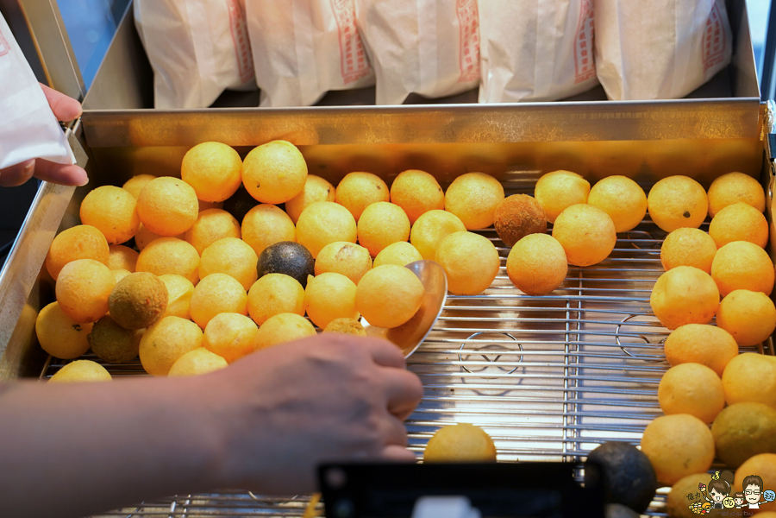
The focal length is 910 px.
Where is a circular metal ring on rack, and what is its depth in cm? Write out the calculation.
Position in the image: (484, 355)
Opposite edges: (458, 356), (522, 346)
Span in the image = √((522 - 458)² + (356 - 346)²) = 65 px
Real span ≈ 4.5 cm
Depth = focal length · real span / span in the image = 910 · 4.5 / 65 = 63.0 cm
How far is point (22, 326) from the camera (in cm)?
63.2
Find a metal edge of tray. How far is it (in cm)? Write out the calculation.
Position in the image: (428, 123)
Opposite edges: (82, 123), (760, 118)
Span in the image = √((760 - 82)² + (123 - 118)²) = 678 px
Real span ≈ 51.1 cm
Depth = focal length · real span / span in the image = 910 · 51.1 / 678 = 68.6 cm
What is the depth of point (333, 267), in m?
0.645
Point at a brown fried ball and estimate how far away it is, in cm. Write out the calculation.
Position in the image: (138, 300)
Opposite edges: (113, 319), (163, 282)
Span in the image = √((163 - 113)² + (319 - 282)²) = 62 px
Real span ≈ 4.1 cm
Depth = focal length · real span / span in the image = 910 · 4.1 / 62 = 60.2 cm
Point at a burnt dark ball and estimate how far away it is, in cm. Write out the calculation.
Position in the image: (287, 261)
Opposite edges: (259, 256), (315, 265)
Span in the image = √((315 - 259)² + (265 - 256)²) = 57 px
Real span ≈ 4.1 cm
Depth = focal length · real span / span in the image = 910 · 4.1 / 57 = 65.5 cm
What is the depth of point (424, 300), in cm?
61.8
